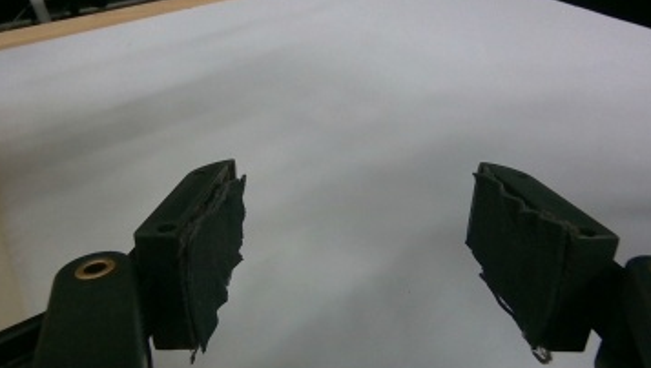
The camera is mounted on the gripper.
Q: whats closer to the camera the point at (560, 175) or the point at (13, 257)
A: The point at (13, 257) is closer.
Q: Is the point at (37, 121) further back in the scene than the point at (185, 259)? Write 1 for yes and 0 for no.
A: 1
Q: distance between the point at (351, 288) and the point at (37, 121)?
A: 25.4 centimeters
Q: What depth would a depth sensor at the camera report for the point at (351, 288)?
A: It's about 19.6 centimeters away.
Q: How distant is the point at (13, 257) from the point at (475, 319)?
A: About 23.0 centimeters apart.
Q: Is the point at (330, 323) out past 10 centimeters from the camera? Write 1 for yes and 0 for no.
A: 1
